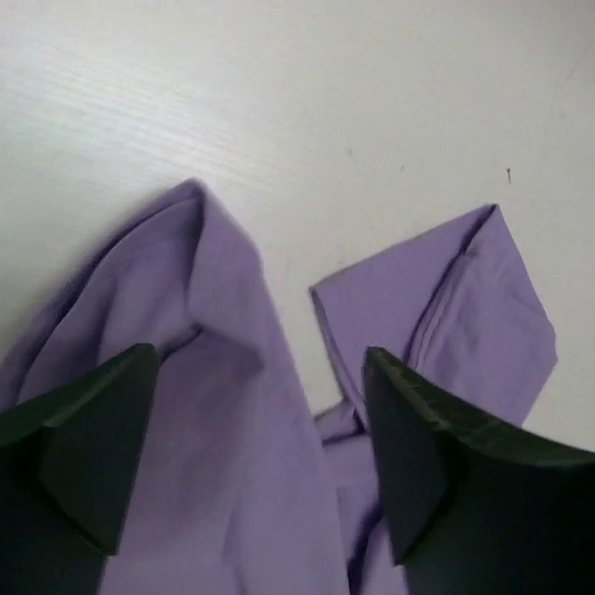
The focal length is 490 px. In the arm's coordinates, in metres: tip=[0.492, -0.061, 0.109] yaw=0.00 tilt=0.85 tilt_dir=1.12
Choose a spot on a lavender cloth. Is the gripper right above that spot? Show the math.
Lavender cloth: at (254, 496)
Where the gripper would land: (187, 316)
Error right in the image ~ 0.033 m
Error up in the image ~ -0.097 m
Image right, in the arm's axes = (cos(yaw), sin(yaw)) = (cos(0.00), sin(0.00)) = (1.000, 0.000)
Image up, in the arm's axes = (-sin(yaw), cos(yaw)) = (0.000, 1.000)
Move = error right * image right + error up * image up = 0.033 * (1.000, 0.000) + (-0.097) * (0.000, 1.000) = (0.033, -0.097) m
Target = tip + move = (0.492, -0.061) + (0.033, -0.097) = (0.525, -0.158) m
Length of the move = sqrt(0.033**2 + (-0.097)**2) = 0.102 m
Lined up (within 0.02 m)? 0.102 >= 0.02, so no
